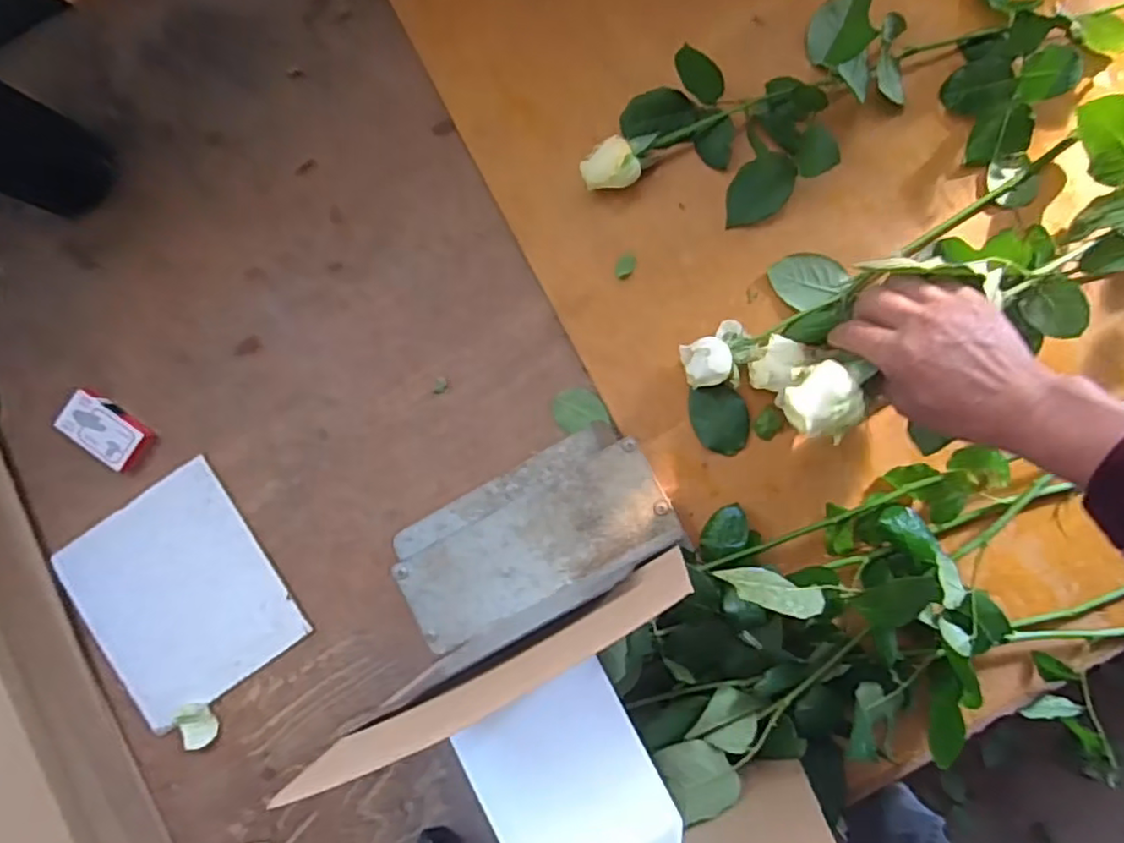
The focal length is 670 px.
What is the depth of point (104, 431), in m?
0.557
